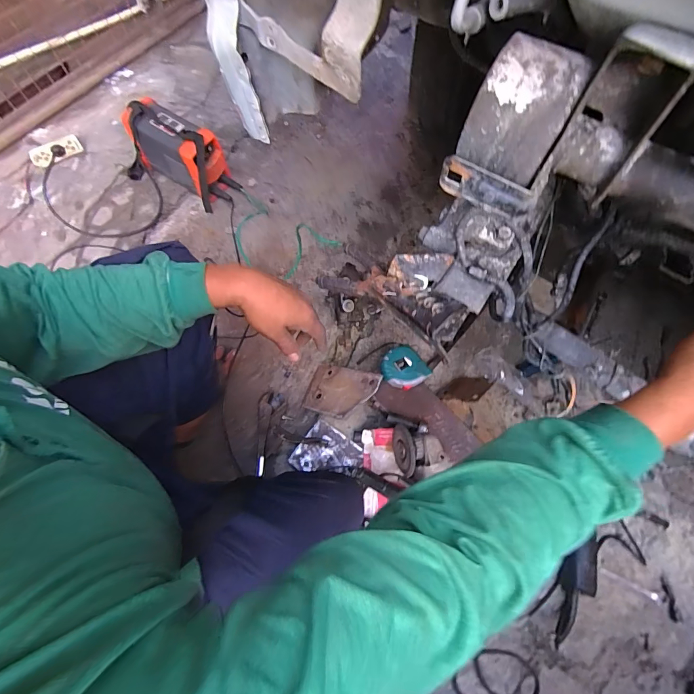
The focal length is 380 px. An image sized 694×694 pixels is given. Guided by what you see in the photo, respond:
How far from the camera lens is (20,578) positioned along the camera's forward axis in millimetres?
173

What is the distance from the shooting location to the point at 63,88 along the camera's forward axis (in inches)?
49.63

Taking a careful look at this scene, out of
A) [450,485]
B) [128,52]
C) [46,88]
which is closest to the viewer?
[450,485]

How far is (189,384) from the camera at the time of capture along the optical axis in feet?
1.856

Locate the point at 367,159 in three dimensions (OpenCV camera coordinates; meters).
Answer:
(0.064, -0.602, 1.218)

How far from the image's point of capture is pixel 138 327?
0.420 m

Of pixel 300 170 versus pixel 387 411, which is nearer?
pixel 387 411

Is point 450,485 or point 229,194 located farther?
point 229,194

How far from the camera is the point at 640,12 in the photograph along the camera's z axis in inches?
10.51

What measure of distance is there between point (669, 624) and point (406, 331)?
798 millimetres

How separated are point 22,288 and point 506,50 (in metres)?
0.492

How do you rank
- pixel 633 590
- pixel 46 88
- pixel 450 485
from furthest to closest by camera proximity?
pixel 46 88 → pixel 633 590 → pixel 450 485

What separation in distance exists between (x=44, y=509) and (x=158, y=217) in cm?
109.0

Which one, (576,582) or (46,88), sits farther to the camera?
(46,88)

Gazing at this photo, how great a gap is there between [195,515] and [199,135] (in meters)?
0.918

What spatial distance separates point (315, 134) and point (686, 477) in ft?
4.515

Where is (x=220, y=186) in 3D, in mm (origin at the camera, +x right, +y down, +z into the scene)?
(-373, -471, 1118)

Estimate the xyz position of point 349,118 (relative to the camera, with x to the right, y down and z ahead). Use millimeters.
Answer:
(8, -777, 1292)

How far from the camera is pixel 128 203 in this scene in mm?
1131

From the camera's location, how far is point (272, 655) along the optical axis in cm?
18.7

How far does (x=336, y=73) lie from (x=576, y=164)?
329 mm

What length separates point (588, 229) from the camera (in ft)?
1.812

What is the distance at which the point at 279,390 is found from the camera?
0.917 meters
